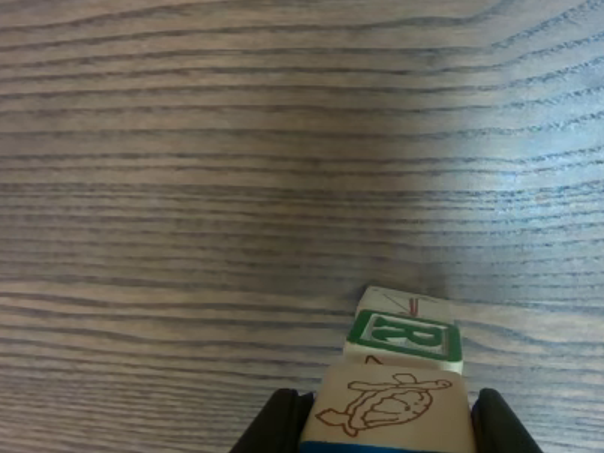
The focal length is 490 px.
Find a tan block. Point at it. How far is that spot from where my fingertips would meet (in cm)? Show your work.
Where the fingertips would meet: pixel (368, 419), depth ≈ 9.5 cm
Tan block: pixel (387, 405), depth ≈ 8.8 cm
Forward = object depth - fingertip depth = 8.8 - 9.5 = -0.7 cm
Right of the fingertips ≈ 0.4 cm
Down from the fingertips ≈ -0.5 cm
Total distance = √(forward² + right² + down²) = √((-0.7)² + 0.4² + (-0.5)²) = 0.9 cm
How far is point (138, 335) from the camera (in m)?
0.194
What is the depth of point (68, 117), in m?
0.184
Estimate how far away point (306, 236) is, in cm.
17.9
